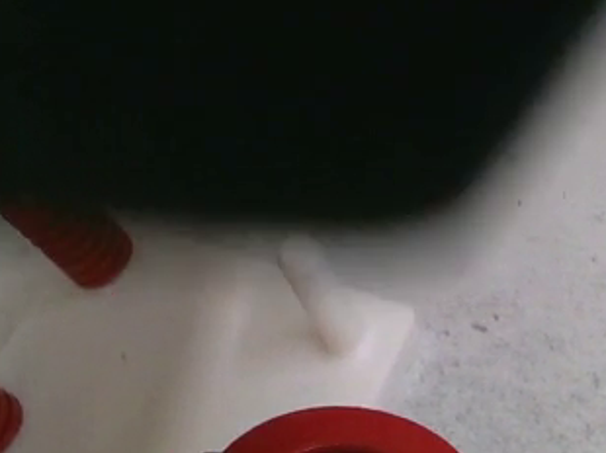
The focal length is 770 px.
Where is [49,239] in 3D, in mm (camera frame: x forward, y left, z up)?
(300, 97, -5)

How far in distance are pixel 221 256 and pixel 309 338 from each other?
2.20 inches

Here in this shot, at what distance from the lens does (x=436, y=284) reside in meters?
0.290

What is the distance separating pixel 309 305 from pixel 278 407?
0.058 m

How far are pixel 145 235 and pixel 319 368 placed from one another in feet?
0.340

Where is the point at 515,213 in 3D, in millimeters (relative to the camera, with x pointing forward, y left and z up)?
(297, -84, 5)

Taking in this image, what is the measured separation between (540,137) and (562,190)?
0.095 ft

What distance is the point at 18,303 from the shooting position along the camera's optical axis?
0.335 m

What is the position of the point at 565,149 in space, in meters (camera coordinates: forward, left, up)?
(0.307, -0.108, 0.032)

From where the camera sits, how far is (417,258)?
0.300 metres

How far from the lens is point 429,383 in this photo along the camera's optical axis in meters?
0.269

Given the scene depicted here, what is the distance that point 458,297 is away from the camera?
28.5cm

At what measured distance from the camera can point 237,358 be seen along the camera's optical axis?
0.287 meters

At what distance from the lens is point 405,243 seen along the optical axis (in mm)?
306

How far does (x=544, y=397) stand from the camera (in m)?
0.253

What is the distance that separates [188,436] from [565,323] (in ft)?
0.461

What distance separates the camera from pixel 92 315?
0.318m

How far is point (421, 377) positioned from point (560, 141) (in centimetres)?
11.6
